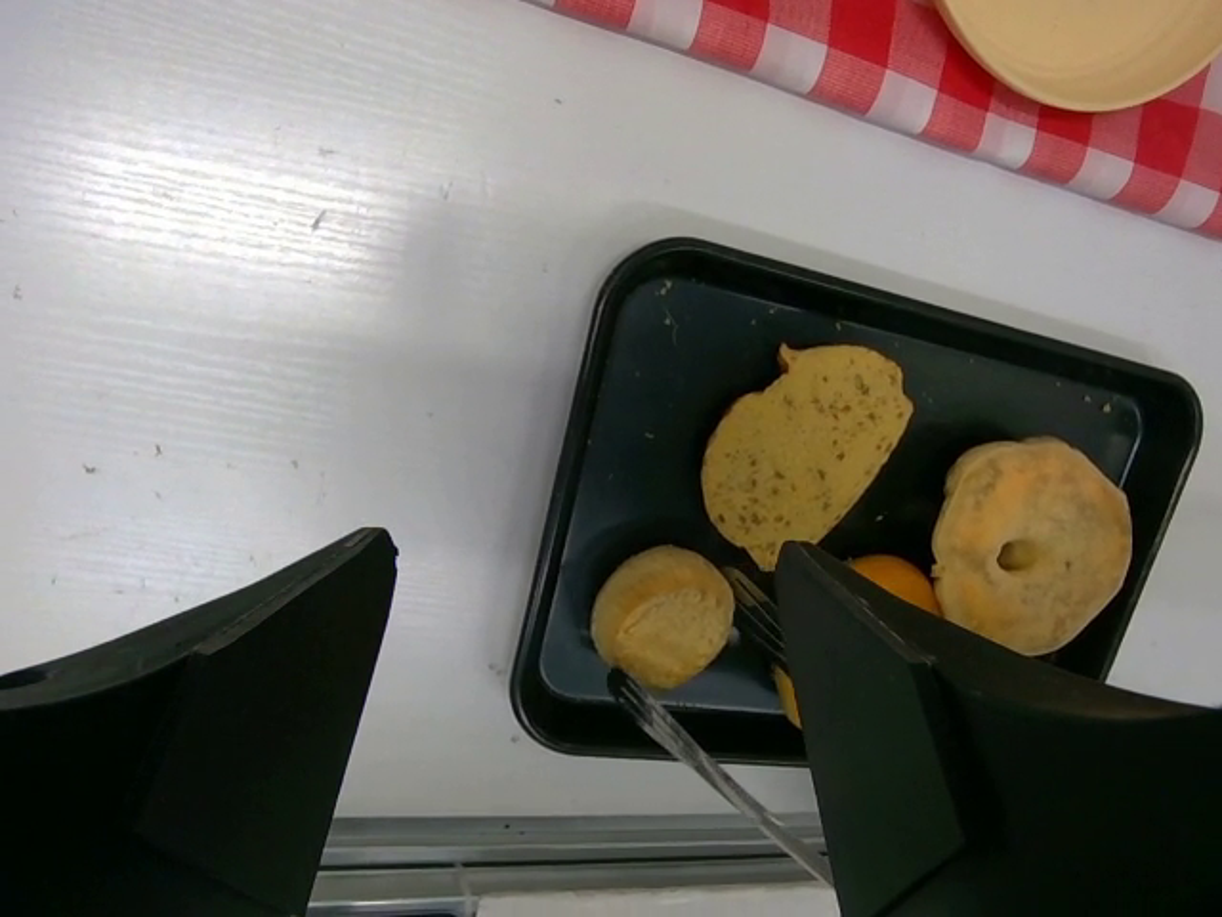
Would shoving the bagel rightward bring it closer to the middle of the picture?

no

Is a right pan the correct fix for the bagel being off-centre?

yes

